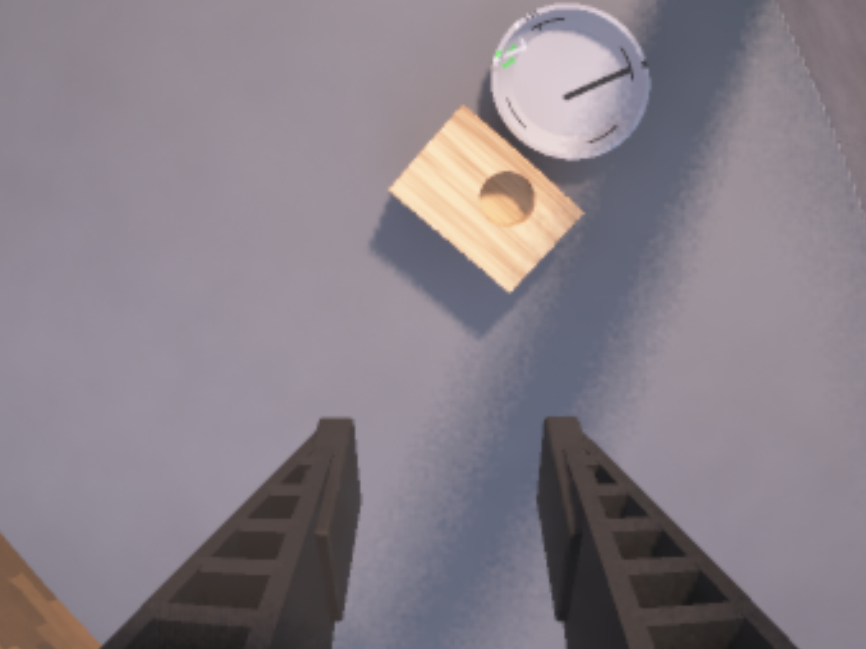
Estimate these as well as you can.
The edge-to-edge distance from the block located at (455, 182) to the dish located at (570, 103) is 0.2 in.
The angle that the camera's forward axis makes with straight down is 17 deg.
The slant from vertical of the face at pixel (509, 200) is 90 deg.
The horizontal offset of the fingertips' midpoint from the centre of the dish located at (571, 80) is 3.8 in.
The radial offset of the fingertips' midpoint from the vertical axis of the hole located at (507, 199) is 1.4 in.
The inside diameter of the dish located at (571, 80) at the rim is 2.6 in.
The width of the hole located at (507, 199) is 0.9 in.
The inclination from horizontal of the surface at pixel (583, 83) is 0 deg.
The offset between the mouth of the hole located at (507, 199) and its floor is 0.5 in.
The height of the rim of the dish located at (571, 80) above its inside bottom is 0.4 in.
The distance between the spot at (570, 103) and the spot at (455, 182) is 2.7 in.
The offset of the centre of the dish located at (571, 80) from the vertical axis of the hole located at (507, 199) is 2.4 in.
